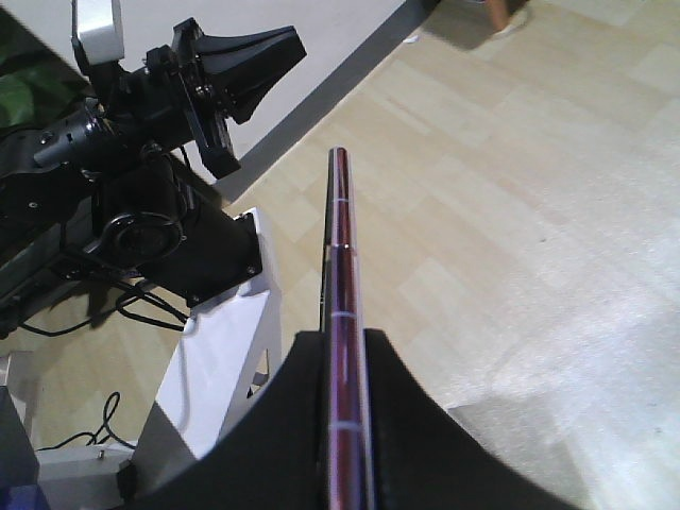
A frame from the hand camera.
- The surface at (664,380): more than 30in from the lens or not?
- Yes.
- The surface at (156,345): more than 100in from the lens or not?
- No.
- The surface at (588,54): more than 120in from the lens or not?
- No.
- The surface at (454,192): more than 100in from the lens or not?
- No.
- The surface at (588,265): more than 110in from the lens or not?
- No.
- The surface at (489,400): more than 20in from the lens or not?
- Yes.
